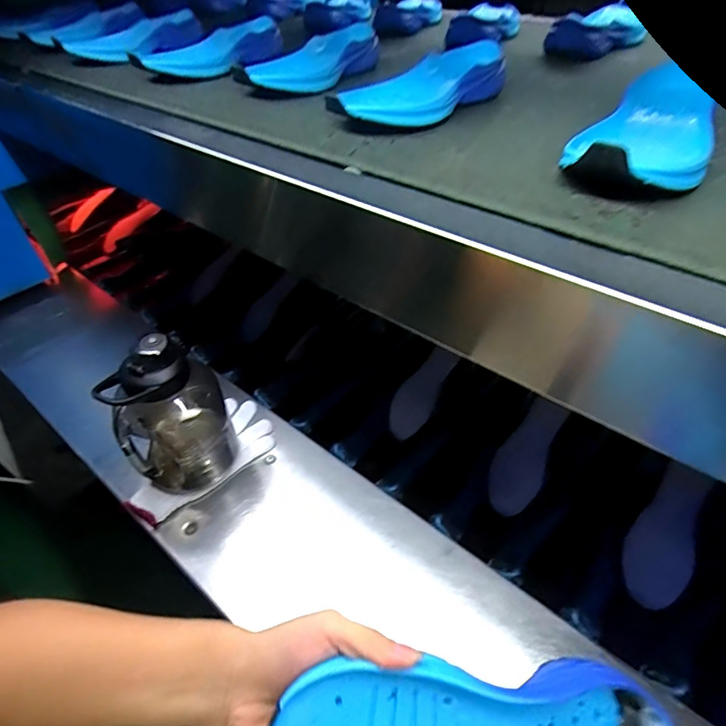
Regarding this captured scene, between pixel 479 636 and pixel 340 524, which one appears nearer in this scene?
pixel 479 636

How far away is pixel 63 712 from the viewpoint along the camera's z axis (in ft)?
0.845

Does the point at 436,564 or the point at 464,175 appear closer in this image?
the point at 464,175

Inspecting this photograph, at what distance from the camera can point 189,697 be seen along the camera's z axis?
0.255 metres

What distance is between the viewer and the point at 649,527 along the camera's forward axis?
59.2 centimetres

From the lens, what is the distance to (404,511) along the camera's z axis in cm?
60.5

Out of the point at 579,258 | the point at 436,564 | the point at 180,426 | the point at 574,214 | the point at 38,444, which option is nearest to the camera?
the point at 579,258

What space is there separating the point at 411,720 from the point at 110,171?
0.779 meters

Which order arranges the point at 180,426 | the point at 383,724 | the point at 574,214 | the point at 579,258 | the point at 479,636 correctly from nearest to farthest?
1. the point at 383,724
2. the point at 579,258
3. the point at 574,214
4. the point at 479,636
5. the point at 180,426

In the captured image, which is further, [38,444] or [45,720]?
[38,444]

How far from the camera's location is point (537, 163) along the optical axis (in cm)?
38.3

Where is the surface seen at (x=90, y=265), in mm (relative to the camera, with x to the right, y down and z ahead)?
(-724, -258, 1201)

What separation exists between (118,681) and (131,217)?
1243 mm

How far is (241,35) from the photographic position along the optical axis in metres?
0.684

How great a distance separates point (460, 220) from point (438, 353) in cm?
48.6

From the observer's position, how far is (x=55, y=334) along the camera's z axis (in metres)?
0.874

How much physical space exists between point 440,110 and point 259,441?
1.634ft

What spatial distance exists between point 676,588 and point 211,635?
56.2 cm

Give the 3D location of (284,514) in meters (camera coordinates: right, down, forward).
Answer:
(-0.105, 0.204, 0.609)

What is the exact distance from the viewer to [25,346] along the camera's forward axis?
865 millimetres

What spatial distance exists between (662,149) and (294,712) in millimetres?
470

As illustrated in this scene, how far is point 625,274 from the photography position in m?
0.265

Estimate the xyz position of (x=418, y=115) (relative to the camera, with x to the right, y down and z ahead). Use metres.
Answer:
(0.056, -0.248, 0.453)
